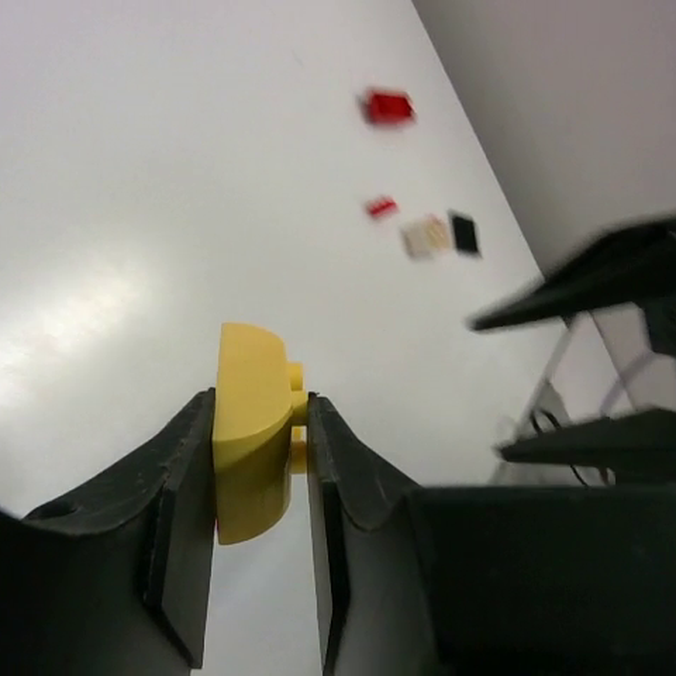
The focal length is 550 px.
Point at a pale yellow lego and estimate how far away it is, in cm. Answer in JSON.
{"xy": [259, 400], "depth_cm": 14.1}
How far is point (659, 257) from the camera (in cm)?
18.5
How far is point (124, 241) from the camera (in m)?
0.377
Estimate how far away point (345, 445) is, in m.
0.103
